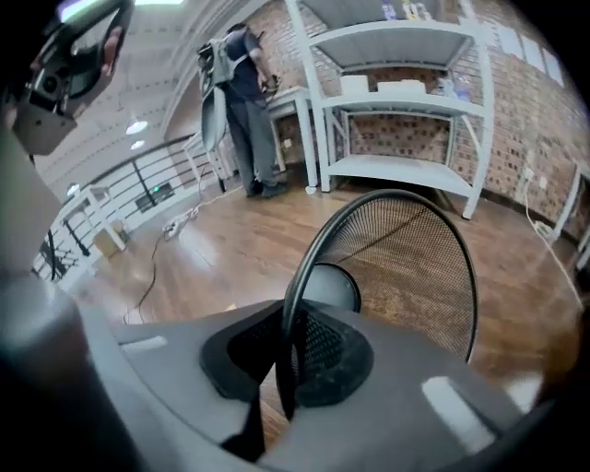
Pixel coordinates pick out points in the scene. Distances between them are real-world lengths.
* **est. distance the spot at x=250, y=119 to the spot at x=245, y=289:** 0.996 m
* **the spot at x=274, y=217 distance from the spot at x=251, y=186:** 0.515 m
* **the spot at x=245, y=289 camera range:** 0.429 m
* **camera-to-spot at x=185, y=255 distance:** 0.631 m
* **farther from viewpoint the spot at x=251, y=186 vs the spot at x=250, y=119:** the spot at x=251, y=186
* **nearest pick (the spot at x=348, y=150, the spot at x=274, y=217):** the spot at x=274, y=217
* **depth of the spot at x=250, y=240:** 0.649 m
